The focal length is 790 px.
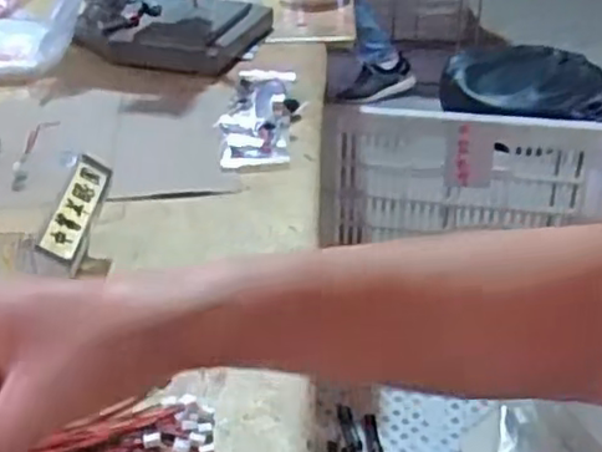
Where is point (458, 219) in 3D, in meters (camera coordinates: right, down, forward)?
(0.207, -0.009, 1.040)

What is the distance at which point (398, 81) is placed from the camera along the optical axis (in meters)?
2.668

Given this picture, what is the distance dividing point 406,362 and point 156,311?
0.125 metres

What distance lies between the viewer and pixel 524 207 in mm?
1020

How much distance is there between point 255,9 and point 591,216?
0.500 m

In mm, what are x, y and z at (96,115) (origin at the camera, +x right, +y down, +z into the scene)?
(-200, -109, 763)

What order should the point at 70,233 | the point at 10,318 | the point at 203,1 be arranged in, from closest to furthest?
the point at 10,318
the point at 70,233
the point at 203,1

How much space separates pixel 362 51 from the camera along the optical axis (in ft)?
8.338

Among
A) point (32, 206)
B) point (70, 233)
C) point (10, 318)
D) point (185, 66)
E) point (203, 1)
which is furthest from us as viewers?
point (203, 1)

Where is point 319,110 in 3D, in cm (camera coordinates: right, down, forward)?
(1.8, -11.4, 76.9)

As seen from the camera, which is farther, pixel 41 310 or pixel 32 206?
pixel 32 206

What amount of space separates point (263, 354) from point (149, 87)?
1.766 ft

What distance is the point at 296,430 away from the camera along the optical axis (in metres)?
0.427

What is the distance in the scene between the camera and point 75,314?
313mm

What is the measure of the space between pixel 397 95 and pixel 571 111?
122.9cm

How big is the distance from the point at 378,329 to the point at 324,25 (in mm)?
720

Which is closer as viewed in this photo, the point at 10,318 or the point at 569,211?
the point at 10,318

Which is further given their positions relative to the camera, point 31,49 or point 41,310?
point 31,49

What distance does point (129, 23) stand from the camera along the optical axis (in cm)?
91.3

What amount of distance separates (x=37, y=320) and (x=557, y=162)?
2.670 ft

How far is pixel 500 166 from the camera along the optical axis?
1003mm

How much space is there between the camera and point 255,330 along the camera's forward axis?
33.3 cm

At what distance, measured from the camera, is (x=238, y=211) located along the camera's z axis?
624 mm
